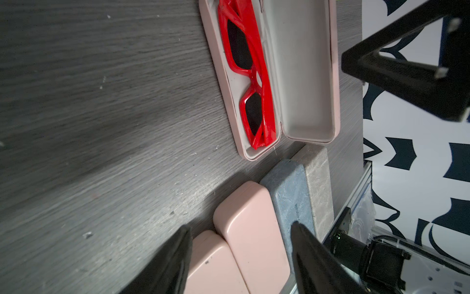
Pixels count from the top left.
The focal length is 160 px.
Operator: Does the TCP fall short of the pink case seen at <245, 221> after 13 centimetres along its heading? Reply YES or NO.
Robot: NO
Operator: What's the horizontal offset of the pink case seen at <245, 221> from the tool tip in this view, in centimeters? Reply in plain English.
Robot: The lateral offset of the pink case seen at <245, 221> from the gripper fingertips is 0.7 centimetres right.
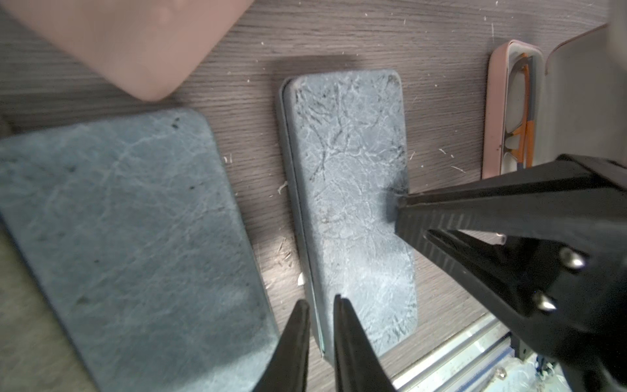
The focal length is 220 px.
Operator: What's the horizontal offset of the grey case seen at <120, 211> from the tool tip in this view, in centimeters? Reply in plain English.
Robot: The lateral offset of the grey case seen at <120, 211> from the gripper fingertips is 6.7 centimetres left.
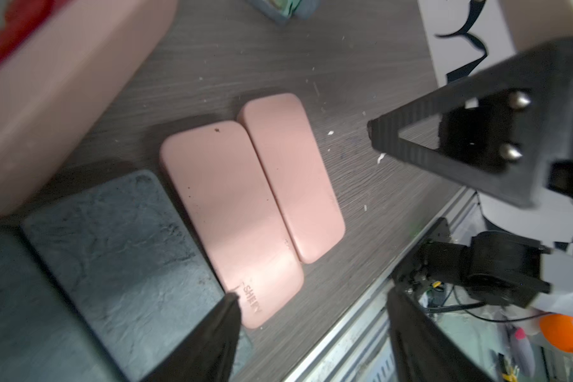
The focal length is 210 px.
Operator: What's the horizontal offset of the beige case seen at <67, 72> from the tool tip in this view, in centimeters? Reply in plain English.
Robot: The lateral offset of the beige case seen at <67, 72> from the gripper fingertips is 10.4 centimetres left.
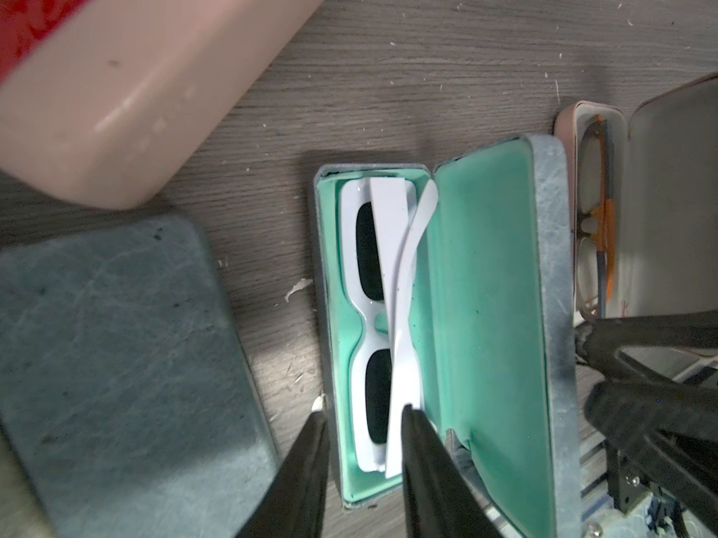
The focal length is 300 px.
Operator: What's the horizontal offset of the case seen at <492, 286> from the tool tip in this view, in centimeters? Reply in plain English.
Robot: The lateral offset of the case seen at <492, 286> from the gripper fingertips is 5.3 centimetres right.
